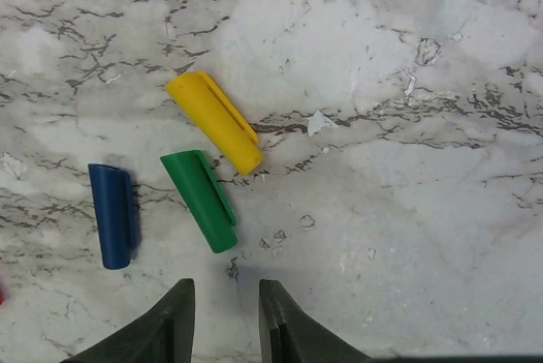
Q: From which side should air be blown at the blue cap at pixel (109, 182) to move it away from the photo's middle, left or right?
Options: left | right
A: right
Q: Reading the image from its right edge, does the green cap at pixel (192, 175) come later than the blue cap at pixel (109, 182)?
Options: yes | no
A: no
